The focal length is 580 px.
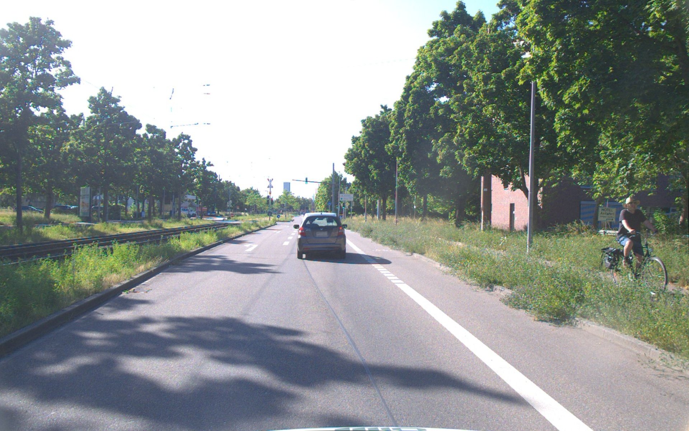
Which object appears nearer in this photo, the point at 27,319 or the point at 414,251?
the point at 27,319

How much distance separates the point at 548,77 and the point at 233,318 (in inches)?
392

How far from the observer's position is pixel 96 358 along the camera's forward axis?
240 inches

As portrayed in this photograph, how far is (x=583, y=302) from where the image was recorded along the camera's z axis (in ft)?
28.0

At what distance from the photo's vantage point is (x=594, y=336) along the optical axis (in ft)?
24.4

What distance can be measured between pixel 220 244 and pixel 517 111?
14.4 metres

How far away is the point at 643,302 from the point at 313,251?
42.9 feet

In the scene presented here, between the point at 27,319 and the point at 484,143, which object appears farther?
the point at 484,143

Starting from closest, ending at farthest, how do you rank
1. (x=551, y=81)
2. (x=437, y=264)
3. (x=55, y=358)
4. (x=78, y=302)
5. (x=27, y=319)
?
(x=55, y=358), (x=27, y=319), (x=78, y=302), (x=551, y=81), (x=437, y=264)

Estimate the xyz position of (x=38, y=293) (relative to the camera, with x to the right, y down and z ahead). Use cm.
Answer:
(-427, 107, 794)

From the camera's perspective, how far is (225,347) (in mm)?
6618

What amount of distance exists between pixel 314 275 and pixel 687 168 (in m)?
19.4

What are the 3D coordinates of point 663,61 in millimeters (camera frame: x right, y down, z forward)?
(7316, -3347, 13533)

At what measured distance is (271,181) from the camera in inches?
3012

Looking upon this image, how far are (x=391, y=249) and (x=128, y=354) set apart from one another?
18.3 meters

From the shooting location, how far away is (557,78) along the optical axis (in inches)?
498

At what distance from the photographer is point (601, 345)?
22.6 ft

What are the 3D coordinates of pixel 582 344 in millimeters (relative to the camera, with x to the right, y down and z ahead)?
(2777, 1513, 6939)

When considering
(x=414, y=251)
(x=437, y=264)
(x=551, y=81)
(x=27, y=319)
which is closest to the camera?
(x=27, y=319)

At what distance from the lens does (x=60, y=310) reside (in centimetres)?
826

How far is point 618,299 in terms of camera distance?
7773 mm

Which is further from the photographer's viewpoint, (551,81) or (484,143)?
(484,143)

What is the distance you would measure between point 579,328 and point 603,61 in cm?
602
